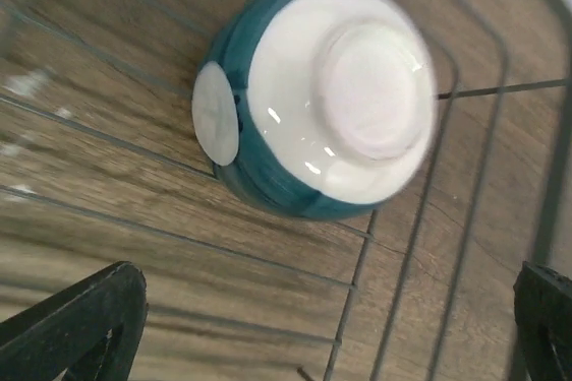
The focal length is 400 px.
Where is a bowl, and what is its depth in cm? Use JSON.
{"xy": [316, 90], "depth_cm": 14.6}
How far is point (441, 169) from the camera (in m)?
0.30
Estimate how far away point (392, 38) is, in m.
0.16
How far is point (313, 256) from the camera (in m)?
0.24
